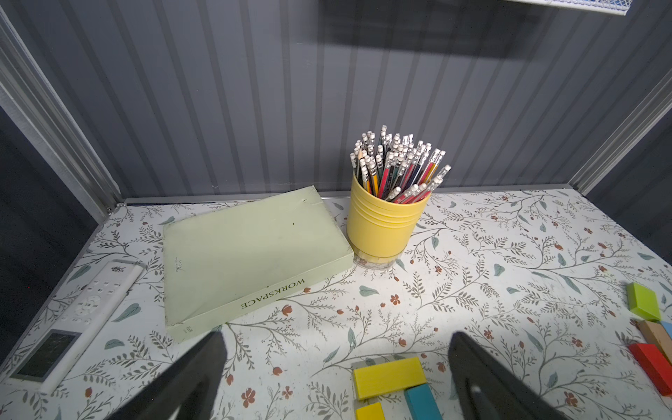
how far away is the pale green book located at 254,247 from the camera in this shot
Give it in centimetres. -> approx. 38 centimetres
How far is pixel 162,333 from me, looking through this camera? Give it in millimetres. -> approx. 320 millimetres
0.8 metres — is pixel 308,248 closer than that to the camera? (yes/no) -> yes
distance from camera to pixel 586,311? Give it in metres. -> approx. 0.40 metres
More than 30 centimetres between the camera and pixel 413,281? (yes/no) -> yes
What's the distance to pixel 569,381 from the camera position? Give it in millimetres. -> approx. 321 millimetres
